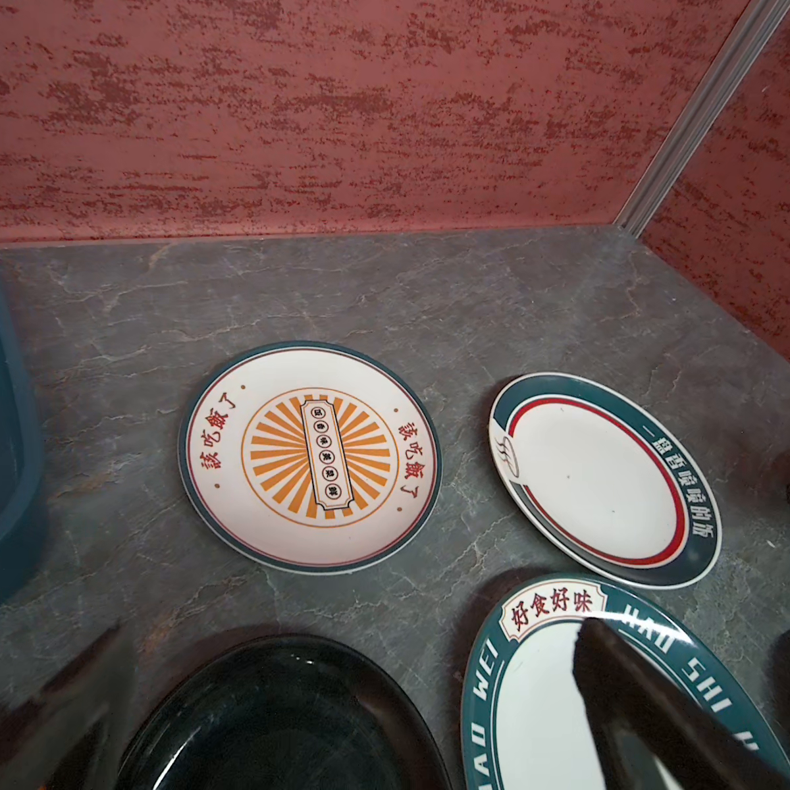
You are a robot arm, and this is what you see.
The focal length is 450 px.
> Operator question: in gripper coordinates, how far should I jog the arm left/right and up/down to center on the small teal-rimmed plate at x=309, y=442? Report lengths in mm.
Left 30 mm, down 86 mm.
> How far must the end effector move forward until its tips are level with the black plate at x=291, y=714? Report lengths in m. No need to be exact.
0.06 m.
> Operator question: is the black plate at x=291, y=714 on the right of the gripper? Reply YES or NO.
NO.
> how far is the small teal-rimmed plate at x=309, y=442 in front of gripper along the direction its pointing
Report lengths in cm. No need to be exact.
21 cm.
